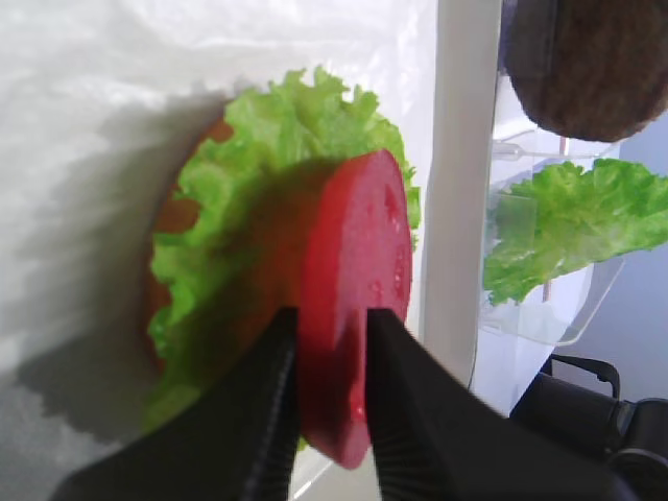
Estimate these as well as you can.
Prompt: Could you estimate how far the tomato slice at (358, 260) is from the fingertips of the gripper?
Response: 2.1 cm

